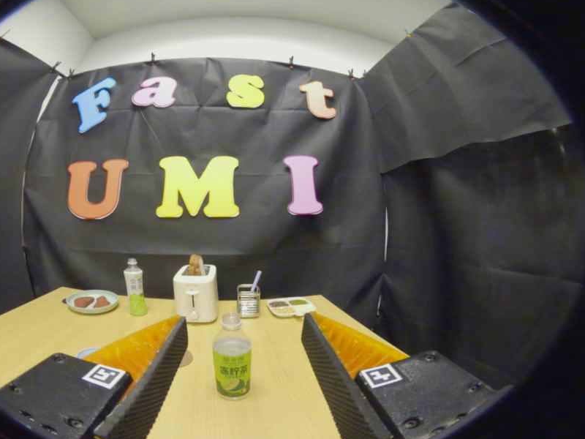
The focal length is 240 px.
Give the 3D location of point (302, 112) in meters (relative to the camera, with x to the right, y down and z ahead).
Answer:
(0.074, -0.626, 1.094)

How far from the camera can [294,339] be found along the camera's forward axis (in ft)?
1.76

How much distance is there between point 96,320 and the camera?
0.45m

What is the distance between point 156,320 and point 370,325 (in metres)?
1.02

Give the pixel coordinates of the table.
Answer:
[15, 336]

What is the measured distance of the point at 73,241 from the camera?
679 millimetres

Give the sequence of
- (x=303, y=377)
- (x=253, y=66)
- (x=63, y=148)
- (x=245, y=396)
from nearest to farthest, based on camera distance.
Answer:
(x=245, y=396)
(x=303, y=377)
(x=63, y=148)
(x=253, y=66)

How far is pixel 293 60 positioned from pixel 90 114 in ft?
4.01

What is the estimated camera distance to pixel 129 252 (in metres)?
0.78

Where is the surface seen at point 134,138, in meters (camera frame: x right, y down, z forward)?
(-0.693, -0.434, 0.829)

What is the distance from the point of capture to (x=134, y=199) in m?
0.81

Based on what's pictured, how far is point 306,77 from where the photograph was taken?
44.56 inches

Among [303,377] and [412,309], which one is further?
[412,309]

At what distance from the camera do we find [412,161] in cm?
90.3

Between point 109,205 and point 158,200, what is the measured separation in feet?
0.76

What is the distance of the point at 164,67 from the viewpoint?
35.13 inches

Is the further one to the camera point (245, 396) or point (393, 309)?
point (393, 309)

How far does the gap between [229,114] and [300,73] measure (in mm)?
561
